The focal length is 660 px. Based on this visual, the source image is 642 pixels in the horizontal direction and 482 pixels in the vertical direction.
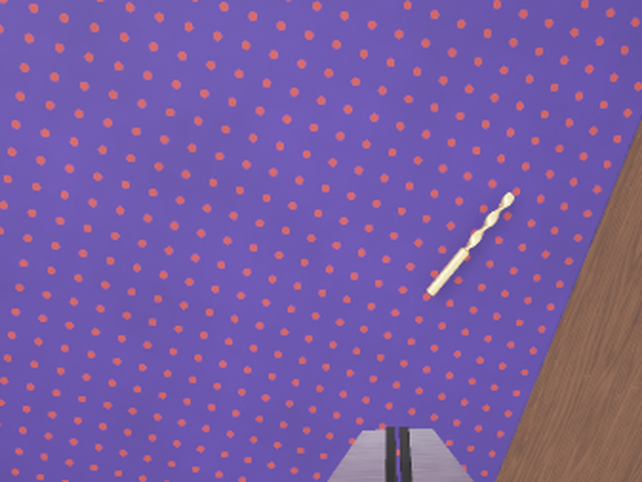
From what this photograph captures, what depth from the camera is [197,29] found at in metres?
0.318

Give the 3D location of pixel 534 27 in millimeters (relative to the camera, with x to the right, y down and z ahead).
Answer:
(101, -101, 310)

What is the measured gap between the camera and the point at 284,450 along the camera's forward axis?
1.204ft

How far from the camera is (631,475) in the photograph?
1191 millimetres

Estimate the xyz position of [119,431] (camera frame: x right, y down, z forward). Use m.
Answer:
(-0.109, 0.104, 0.368)

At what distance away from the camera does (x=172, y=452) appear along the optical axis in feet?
1.213

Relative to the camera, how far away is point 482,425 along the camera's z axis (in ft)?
1.177

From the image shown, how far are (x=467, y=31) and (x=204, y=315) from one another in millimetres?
193

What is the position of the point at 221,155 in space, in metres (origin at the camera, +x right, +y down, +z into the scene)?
(-0.047, -0.041, 0.331)

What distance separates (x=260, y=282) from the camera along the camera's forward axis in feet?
1.131

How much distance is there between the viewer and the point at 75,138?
0.332 meters

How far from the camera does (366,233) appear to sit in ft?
1.103

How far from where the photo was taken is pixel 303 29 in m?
0.316
